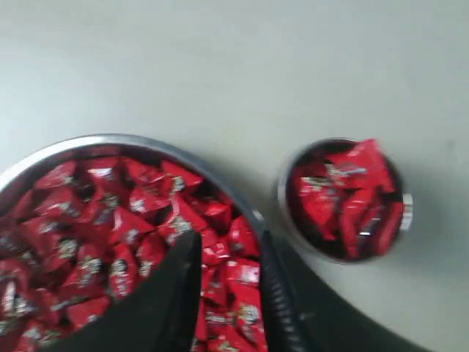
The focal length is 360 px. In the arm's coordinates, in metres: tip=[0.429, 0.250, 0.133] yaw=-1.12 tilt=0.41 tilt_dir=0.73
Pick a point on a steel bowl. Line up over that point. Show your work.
Steel bowl: at (306, 236)
Going straight down, the gripper lands at: (250, 217)
Error right in the image ≈ 0.032 m
Error up in the image ≈ -0.005 m
Image right, in the arm's axes = (cos(yaw), sin(yaw)) = (cos(-1.12), sin(-1.12)) = (0.436, -0.900)
Image up, in the arm's axes = (-sin(yaw), cos(yaw)) = (0.900, 0.436)
Move = error right × image right + error up × image up = 0.032 × (0.436, -0.900) + (-0.005) × (0.900, 0.436) = (0.009, -0.031) m
New position = tip + move = (0.429, 0.250) + (0.009, -0.031) = (0.438, 0.219) m
Length of the move = √(0.009² + (-0.031)²) = 0.032 m
Lined up to begin with (within 0.02 m)? 0.032 ≥ 0.02, so no
